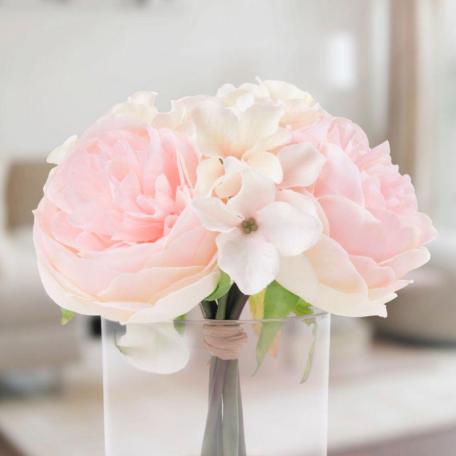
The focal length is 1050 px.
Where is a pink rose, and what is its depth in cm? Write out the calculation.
Position in the image: (124, 225)
Opposite edges: (109, 114), (138, 321)
Size in pixels = √((138 − 109)² + (321 − 114)²) = 209 px
Real size ≈ 10.2 cm
Distance = focal length × real size ÷ size in pixels = 1050 × 10.2 ÷ 209 = 51.2 cm
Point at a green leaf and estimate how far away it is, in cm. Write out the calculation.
Position in the image: (273, 311)
Opposite edges: (255, 374), (283, 288)
Size in pixels = √((283 − 255)² + (374 − 288)²) = 90 px
Real size ≈ 4.5 cm
Distance = focal length × real size ÷ size in pixels = 1050 × 4.5 ÷ 90 = 52.5 cm
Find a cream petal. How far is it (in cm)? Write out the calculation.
Position in the image: (178, 300)
Opposite edges: (127, 322), (219, 277)
Size in pixels = √((219 − 127)² + (322 − 277)²) = 102 px
Real size ≈ 4.8 cm
Distance = focal length × real size ÷ size in pixels = 1050 × 4.8 ÷ 102 = 49.4 cm
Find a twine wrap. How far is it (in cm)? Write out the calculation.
Position in the image: (224, 340)
Opposite edges: (204, 334), (241, 345)
Size in pixels = √((241 − 204)² + (345 − 334)²) = 39 px
Real size ≈ 1.9 cm
Distance = focal length × real size ÷ size in pixels = 1050 × 1.9 ÷ 39 = 51.2 cm
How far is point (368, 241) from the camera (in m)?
0.52
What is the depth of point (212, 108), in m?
0.51
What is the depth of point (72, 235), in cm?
52.4
